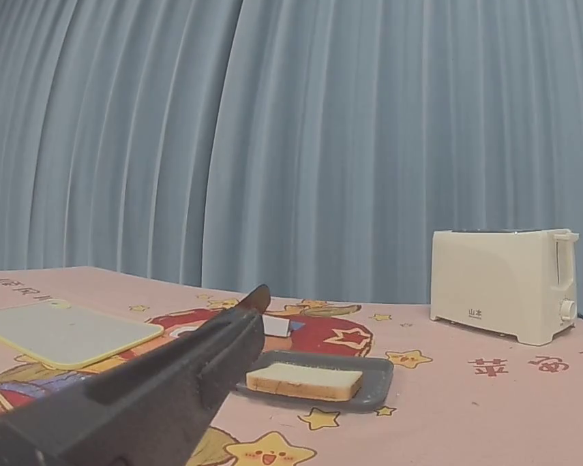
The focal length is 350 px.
Q: Where along the depth axis is the cream toaster, counting from the camera?
A: About 0.450 m
Q: Checking: how far is the spot at <254, 212> from my camera right now?
A: About 1.340 m
Q: How far into the scene is the small dark grey tray, counting from the camera?
A: About 0.326 m
